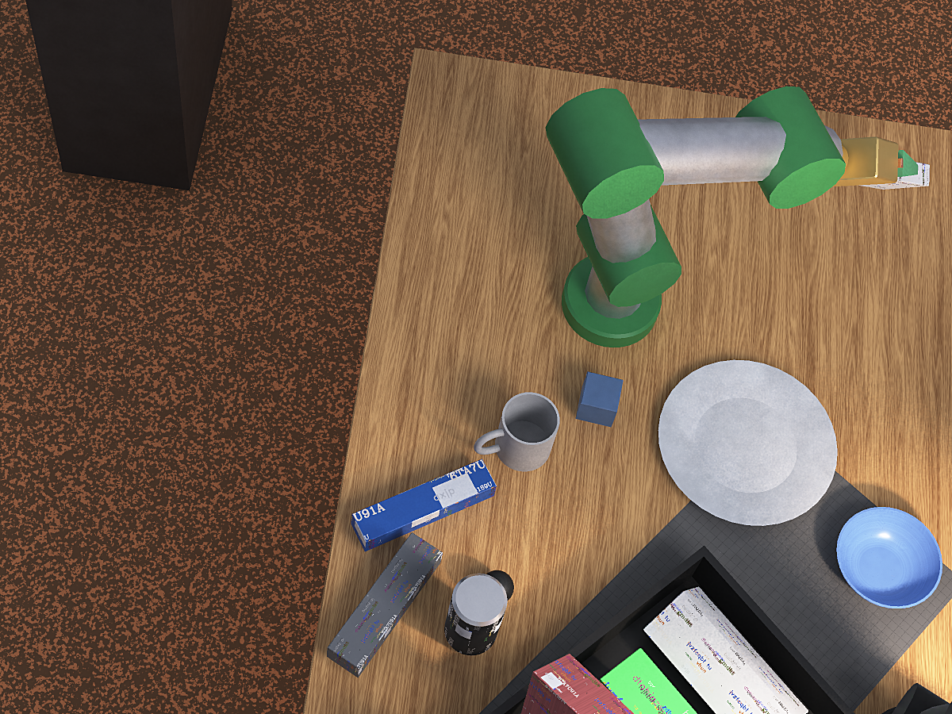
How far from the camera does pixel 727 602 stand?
2120mm

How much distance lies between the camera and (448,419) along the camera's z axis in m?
2.24

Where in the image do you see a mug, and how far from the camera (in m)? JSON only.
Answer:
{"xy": [523, 432], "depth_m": 2.234}

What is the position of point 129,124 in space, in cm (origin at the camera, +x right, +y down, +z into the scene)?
(-62.5, -41.9, 304.7)

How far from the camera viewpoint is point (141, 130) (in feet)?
10.03

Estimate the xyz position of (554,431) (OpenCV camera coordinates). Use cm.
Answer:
(10.1, 9.4, 215.0)

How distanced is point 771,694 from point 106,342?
5.013 feet

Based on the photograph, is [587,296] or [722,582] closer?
[722,582]

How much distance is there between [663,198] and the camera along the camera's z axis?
2.43 metres

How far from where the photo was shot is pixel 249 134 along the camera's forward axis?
129.71 inches

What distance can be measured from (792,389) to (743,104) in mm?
482

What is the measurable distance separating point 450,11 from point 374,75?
23.0cm

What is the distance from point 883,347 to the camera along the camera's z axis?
2352 mm

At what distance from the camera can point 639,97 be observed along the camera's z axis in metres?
2.51

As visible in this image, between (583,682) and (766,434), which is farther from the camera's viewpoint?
(766,434)

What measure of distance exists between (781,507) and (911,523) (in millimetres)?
167

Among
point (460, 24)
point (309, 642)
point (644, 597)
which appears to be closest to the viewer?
point (644, 597)

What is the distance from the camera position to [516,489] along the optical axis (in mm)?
2200
